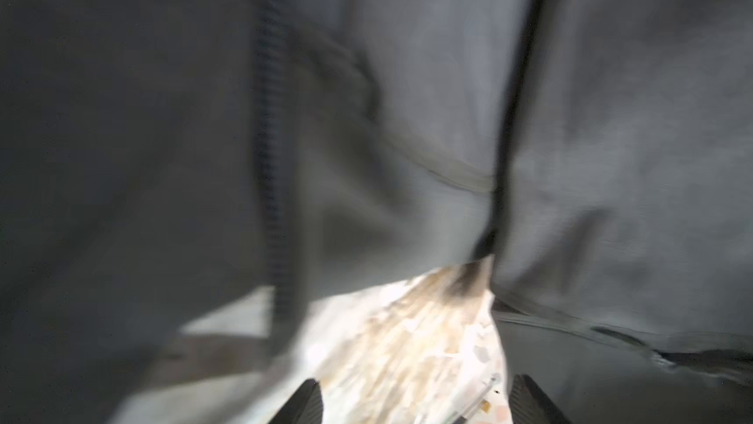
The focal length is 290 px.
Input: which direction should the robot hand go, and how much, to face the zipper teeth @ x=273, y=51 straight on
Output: left: 25 mm, up: 91 mm
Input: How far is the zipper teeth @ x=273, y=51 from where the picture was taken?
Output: about 54 mm
